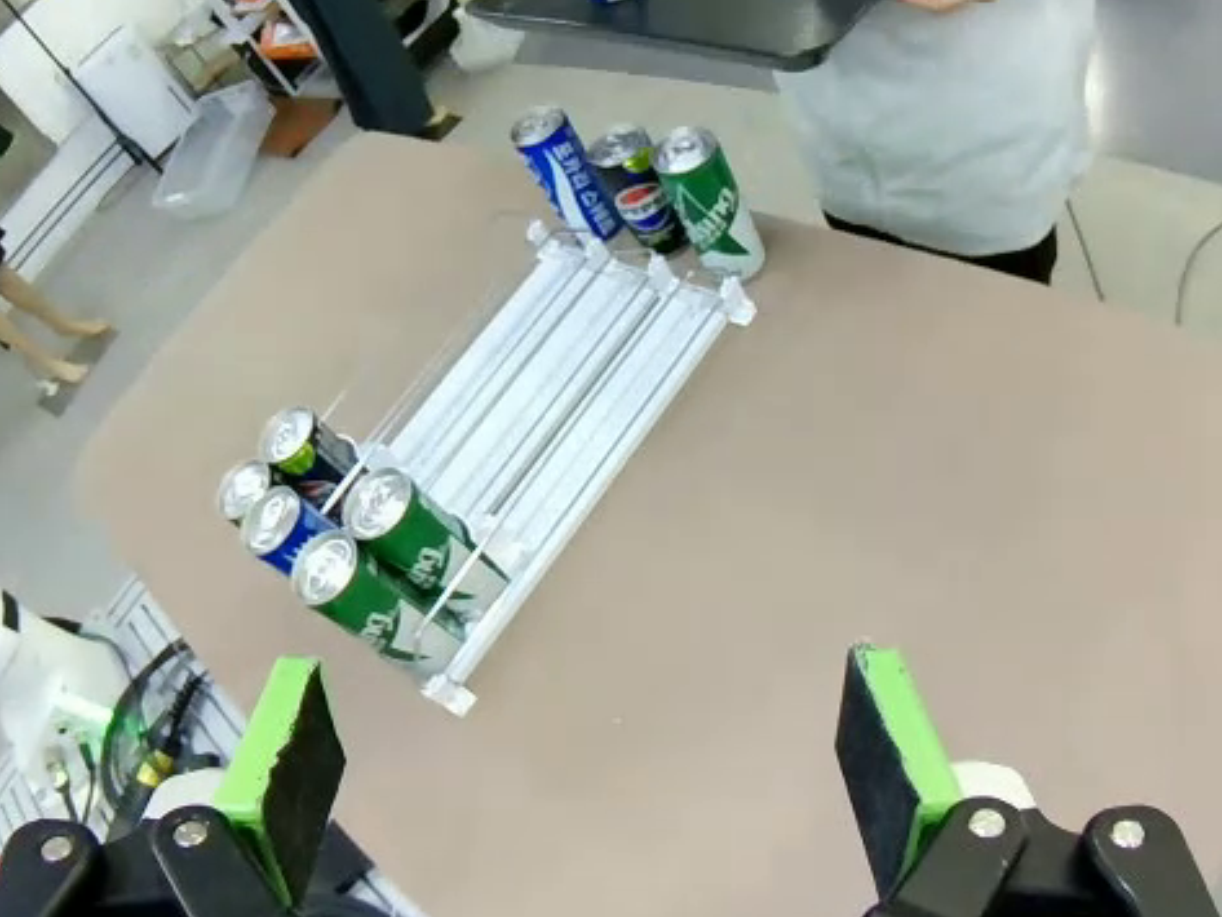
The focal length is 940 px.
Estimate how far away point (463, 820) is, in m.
0.576
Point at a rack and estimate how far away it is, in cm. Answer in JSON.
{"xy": [536, 404], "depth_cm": 76.2}
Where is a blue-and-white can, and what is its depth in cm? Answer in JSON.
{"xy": [546, 140], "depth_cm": 76.9}
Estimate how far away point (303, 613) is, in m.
0.742
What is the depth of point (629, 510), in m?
0.670
